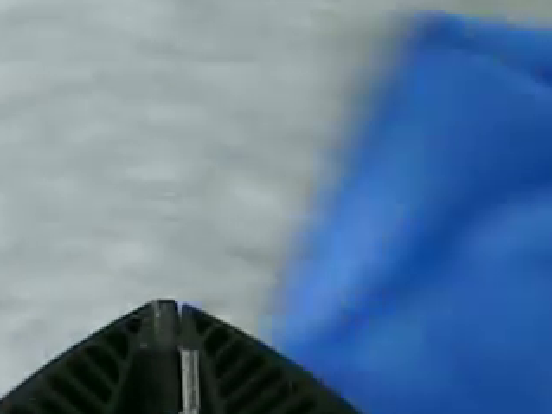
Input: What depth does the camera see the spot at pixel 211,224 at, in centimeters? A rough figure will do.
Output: I'd say 21 cm.
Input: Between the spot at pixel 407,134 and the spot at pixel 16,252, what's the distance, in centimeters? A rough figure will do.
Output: Estimated: 11 cm.
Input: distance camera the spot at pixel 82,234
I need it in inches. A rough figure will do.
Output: I'd say 8 in.
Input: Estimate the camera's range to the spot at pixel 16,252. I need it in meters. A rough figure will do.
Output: It's about 0.21 m away.
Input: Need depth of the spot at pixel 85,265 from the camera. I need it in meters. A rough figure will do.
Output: The spot at pixel 85,265 sits about 0.21 m away.
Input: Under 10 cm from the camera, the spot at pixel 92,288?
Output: no
